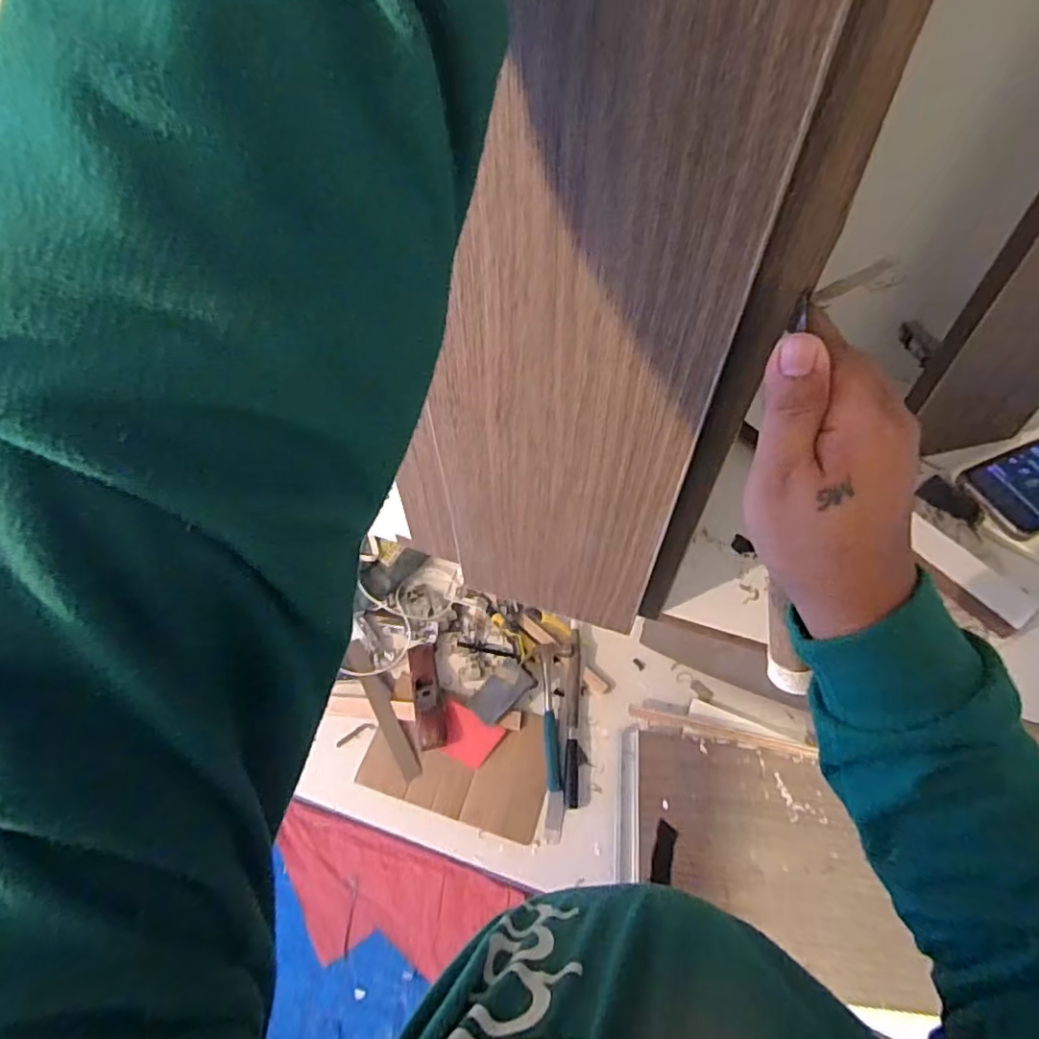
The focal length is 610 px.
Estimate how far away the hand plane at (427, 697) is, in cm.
109.8
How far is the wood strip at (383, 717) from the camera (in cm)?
111.1
